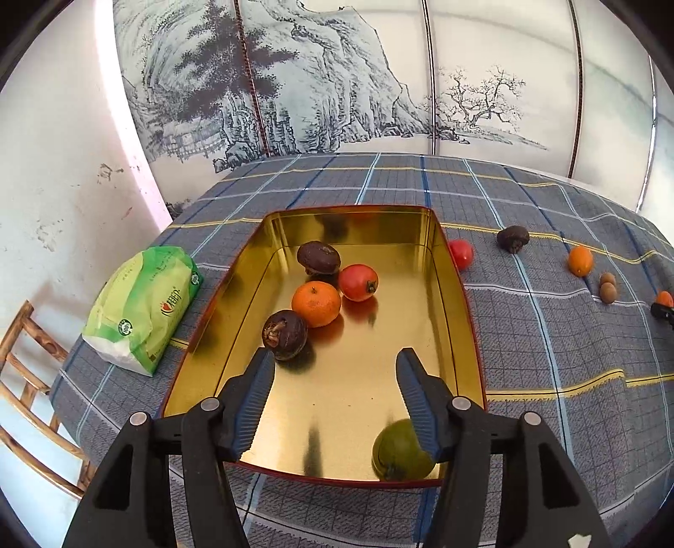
Q1. How wide does the hand have to open to take the red tomato-like fruit at pixel 359,282 (cm)? Digits only.
A1. 3.2

Q2. What distance is the red tomato-like fruit at pixel 359,282 from the camera at (cm)? Digits only.
A2. 20.6

